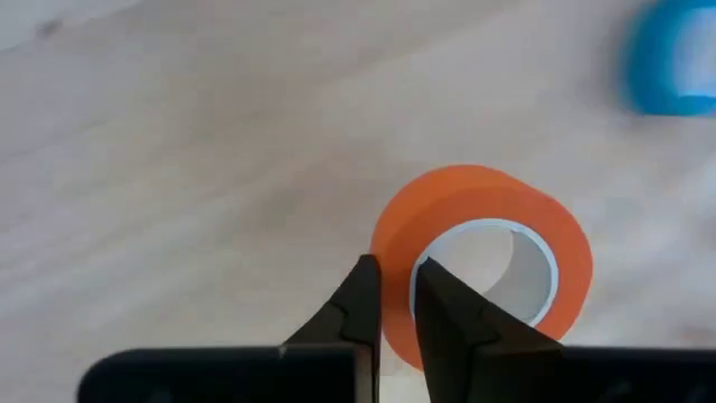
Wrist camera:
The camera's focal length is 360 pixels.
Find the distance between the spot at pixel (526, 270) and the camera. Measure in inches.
4.6 in
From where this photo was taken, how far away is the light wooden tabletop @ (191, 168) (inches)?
5.2 in
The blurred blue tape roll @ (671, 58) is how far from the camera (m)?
0.175 m
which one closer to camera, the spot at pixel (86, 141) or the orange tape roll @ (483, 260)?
The spot at pixel (86, 141)
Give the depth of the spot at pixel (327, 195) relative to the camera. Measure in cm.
15.2 cm
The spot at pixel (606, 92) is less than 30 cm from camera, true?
Yes
